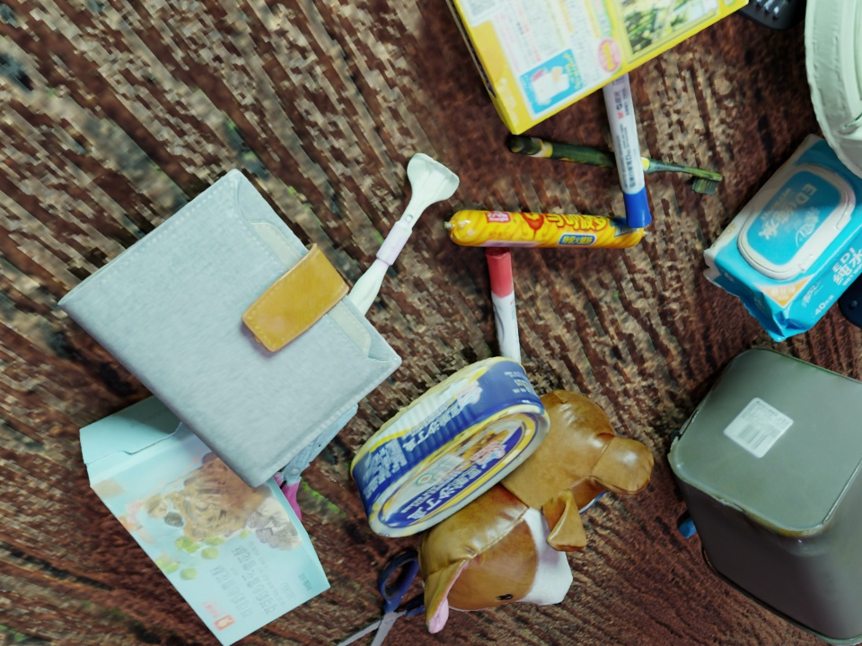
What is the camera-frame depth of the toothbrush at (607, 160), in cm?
52.2
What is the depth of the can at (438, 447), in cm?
57.0
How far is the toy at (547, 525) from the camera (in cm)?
62.3
